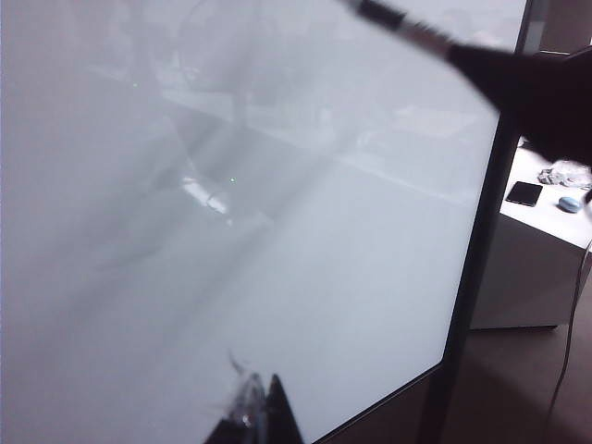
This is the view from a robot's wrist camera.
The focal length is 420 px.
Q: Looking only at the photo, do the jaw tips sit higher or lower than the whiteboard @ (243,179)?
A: lower
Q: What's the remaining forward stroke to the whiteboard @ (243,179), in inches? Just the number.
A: 10
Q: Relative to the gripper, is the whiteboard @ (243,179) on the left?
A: yes
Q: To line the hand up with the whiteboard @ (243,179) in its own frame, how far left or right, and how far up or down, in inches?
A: 2 left, 2 down
